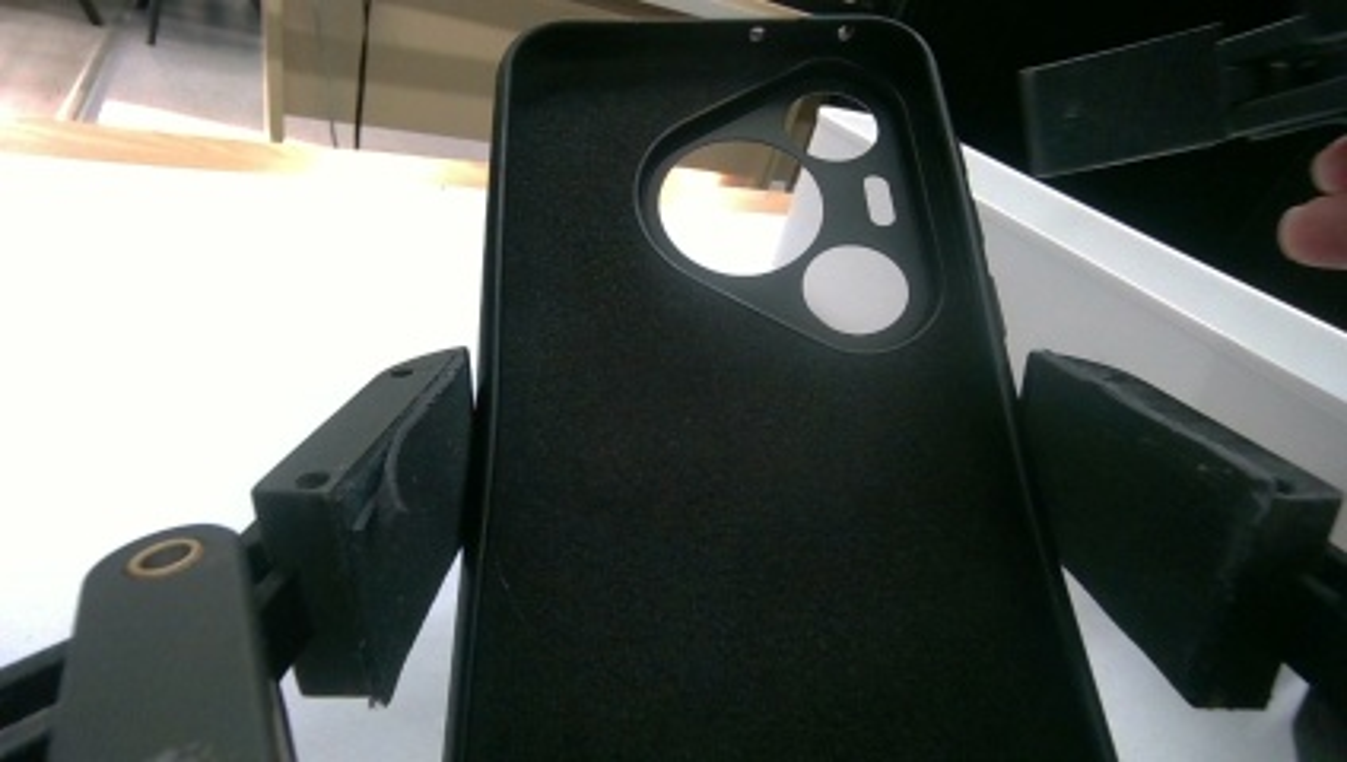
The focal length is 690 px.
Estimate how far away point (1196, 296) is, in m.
0.289
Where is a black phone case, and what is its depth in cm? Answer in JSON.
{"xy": [764, 579], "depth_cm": 8.2}
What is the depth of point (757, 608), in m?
0.080
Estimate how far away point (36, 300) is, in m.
0.219
